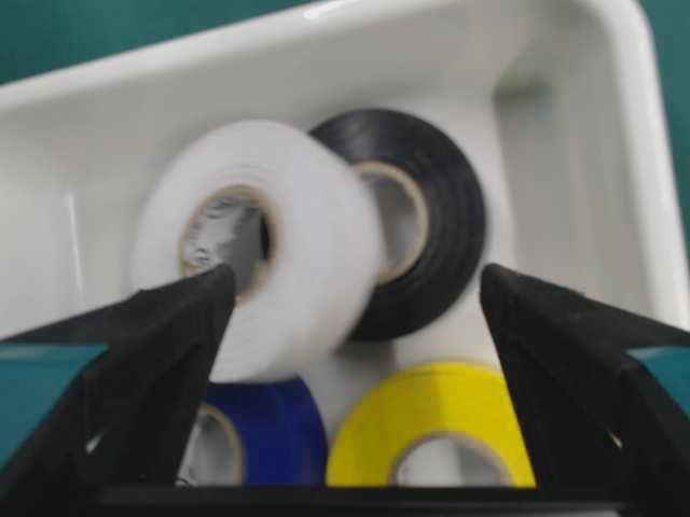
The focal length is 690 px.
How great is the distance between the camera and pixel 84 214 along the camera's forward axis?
251mm

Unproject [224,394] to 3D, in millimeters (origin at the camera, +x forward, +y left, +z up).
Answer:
(216, 35, -44)

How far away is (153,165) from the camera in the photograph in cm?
24.3

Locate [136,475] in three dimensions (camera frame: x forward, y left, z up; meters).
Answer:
(0.124, 0.036, -0.040)

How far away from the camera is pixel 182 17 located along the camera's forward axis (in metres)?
0.246

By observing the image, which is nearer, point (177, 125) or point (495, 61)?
point (495, 61)

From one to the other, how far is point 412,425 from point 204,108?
0.115m

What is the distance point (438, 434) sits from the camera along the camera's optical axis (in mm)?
192

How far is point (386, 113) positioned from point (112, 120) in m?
0.088

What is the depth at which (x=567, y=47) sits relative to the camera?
0.184 meters

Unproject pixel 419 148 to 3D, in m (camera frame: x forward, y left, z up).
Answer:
(0.201, -0.025, 0.031)

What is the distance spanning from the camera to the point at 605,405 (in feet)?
0.310

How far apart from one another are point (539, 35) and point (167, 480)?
5.73 inches

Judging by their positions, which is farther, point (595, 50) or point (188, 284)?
point (595, 50)

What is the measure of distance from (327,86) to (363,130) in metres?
0.019

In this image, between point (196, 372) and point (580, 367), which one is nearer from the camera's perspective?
point (580, 367)

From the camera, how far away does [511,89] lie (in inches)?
8.26

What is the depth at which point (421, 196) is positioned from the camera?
199mm

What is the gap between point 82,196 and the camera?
252mm

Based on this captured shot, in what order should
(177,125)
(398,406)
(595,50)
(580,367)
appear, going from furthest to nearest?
(177,125) → (398,406) → (595,50) → (580,367)

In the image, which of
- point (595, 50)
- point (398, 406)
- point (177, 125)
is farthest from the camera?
point (177, 125)

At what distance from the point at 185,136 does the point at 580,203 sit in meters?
0.127

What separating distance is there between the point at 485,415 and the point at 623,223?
6.3 cm
